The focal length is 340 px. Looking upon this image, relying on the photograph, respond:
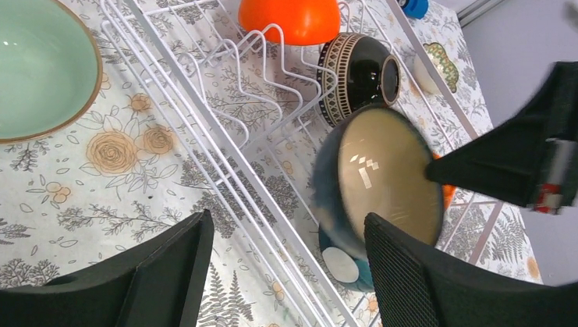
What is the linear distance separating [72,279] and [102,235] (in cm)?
21.7

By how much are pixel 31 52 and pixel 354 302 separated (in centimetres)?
39.1

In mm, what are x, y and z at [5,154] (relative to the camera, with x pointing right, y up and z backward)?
(-211, 6, -247)

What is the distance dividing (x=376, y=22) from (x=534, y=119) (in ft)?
1.317

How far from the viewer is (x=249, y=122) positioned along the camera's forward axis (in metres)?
0.376

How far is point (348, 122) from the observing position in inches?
9.46

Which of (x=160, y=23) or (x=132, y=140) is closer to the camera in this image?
(x=132, y=140)

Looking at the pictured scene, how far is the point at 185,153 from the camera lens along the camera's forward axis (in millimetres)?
324

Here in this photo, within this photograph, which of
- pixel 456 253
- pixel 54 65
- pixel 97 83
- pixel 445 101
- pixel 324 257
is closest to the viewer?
pixel 97 83

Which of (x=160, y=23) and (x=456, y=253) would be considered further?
(x=456, y=253)

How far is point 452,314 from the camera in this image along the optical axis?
66 mm

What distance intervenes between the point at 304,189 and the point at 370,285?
127mm

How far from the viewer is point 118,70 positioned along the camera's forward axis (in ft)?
1.029

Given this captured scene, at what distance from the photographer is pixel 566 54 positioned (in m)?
0.661

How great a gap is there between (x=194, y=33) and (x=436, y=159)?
28.2 cm

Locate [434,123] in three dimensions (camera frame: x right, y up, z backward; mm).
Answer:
(253, 69, -584)

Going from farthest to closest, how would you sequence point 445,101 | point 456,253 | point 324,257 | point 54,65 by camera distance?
point 445,101, point 456,253, point 324,257, point 54,65

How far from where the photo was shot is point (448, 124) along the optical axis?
2.002 ft

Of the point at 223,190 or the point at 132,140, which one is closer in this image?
the point at 132,140

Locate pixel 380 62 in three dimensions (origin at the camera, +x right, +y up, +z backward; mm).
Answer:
(94, 104, -349)

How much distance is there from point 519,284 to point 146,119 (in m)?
0.312

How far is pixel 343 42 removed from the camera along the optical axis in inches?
13.74

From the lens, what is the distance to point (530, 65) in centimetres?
71.3
